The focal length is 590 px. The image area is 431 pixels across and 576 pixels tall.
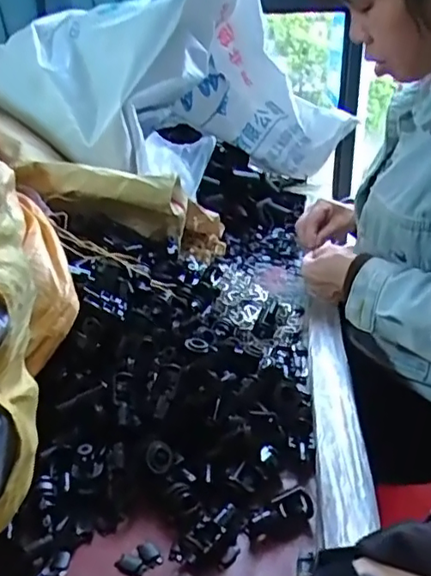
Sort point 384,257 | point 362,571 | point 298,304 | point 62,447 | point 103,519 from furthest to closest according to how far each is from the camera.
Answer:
point 298,304 → point 384,257 → point 62,447 → point 103,519 → point 362,571

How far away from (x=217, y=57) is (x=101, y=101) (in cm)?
38.5

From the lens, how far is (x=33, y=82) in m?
0.962

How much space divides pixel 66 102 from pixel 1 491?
0.736 meters

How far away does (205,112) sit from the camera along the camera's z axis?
4.096ft

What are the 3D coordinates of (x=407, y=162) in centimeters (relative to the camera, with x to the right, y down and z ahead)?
(22.0, -14.3, 69.2)

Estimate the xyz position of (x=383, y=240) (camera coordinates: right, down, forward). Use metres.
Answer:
(0.212, -0.060, 0.757)

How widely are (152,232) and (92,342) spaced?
290 millimetres

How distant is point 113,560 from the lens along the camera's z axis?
1.495 feet

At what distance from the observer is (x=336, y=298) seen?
0.814 m

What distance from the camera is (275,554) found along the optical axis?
1.495 ft

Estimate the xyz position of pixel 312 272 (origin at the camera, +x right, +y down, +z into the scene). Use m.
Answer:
(0.130, -0.020, 0.805)

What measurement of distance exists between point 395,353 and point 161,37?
611 millimetres

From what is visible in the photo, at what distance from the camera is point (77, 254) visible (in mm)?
751

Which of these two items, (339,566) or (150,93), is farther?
(150,93)

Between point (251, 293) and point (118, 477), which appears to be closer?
point (118, 477)

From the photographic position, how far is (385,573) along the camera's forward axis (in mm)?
286

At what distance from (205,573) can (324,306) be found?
454 millimetres

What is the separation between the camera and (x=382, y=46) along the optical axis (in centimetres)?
70.0

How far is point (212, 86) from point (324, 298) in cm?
62.1

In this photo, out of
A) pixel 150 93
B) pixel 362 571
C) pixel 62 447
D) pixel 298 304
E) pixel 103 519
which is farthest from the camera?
pixel 150 93

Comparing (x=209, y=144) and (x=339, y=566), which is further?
(x=209, y=144)

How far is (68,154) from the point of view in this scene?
987 mm
